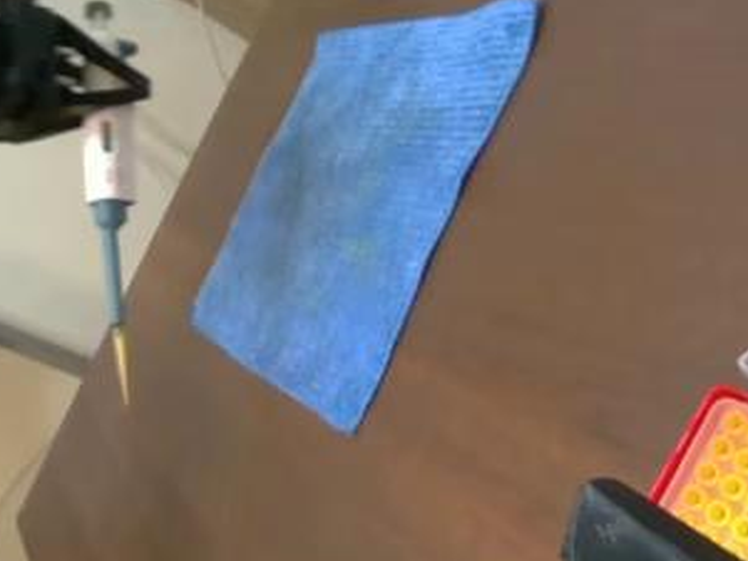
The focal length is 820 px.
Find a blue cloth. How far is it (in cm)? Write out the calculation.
Pixel: (314, 281)
Edges: (270, 380), (438, 17)
Size in pixels = √((438 - 270)² + (380 - 17)²) = 400 px
True size ≈ 30.4 cm
Depth = focal length × true size / size in pixels = 820 × 30.4 / 400 = 62.3 cm
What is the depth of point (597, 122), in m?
0.445
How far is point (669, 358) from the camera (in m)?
0.353
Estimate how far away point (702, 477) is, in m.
0.261
